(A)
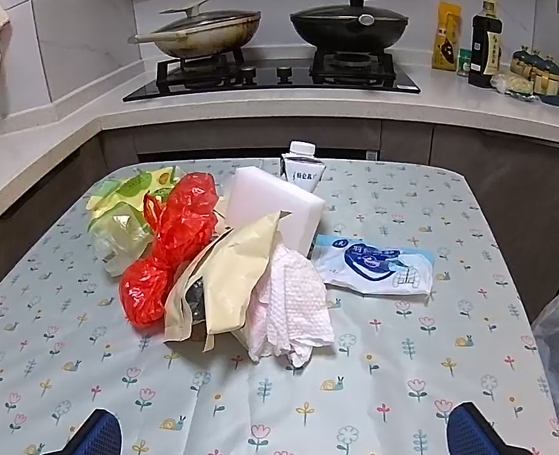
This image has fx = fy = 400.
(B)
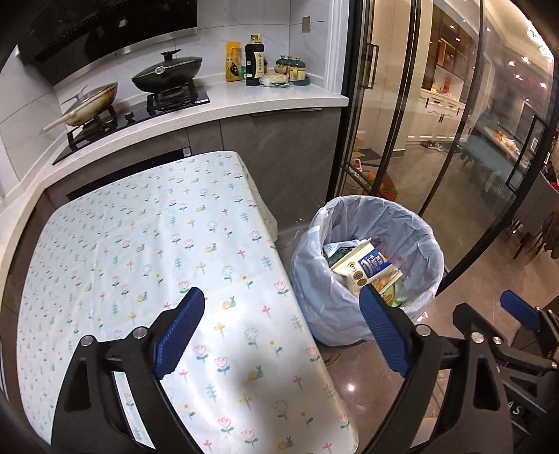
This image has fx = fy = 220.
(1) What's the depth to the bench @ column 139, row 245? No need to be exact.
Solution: Around 32 cm.
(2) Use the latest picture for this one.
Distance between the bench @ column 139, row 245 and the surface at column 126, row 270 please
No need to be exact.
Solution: approx 6 cm
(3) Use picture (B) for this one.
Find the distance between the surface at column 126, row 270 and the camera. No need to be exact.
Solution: Somewhere near 29 cm.
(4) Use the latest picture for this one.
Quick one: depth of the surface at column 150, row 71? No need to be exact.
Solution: Roughly 55 cm.
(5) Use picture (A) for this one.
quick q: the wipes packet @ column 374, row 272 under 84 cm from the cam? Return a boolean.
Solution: True
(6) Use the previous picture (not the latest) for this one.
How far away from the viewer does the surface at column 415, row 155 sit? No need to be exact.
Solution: It's 89 cm away.
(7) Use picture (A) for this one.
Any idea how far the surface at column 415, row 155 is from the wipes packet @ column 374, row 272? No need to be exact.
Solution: Around 57 cm, point to point.
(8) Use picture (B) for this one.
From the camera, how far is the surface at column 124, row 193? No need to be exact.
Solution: Roughly 43 cm.
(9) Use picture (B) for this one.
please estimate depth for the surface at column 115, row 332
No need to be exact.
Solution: Roughly 22 cm from the viewpoint.
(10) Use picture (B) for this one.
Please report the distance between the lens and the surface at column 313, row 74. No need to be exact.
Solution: The depth is 86 cm.
